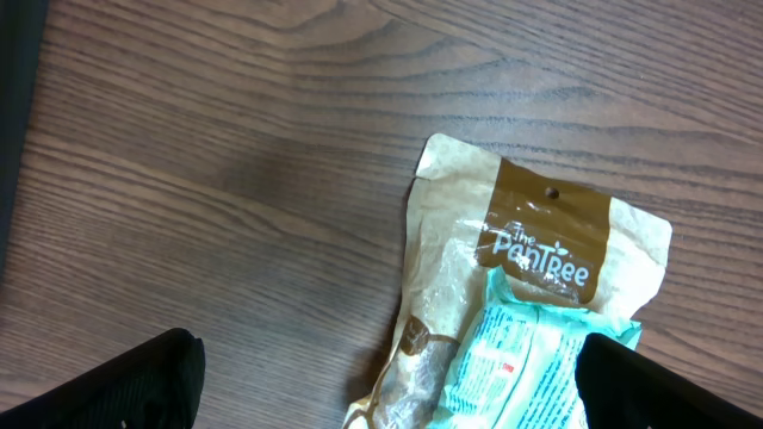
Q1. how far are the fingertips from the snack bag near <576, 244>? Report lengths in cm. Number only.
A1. 15.7

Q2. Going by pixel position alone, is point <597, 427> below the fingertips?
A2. yes

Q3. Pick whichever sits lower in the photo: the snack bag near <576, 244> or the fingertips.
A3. the fingertips

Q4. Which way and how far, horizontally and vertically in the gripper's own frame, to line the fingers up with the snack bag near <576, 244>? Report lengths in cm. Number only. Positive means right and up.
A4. [10.6, -3.4]

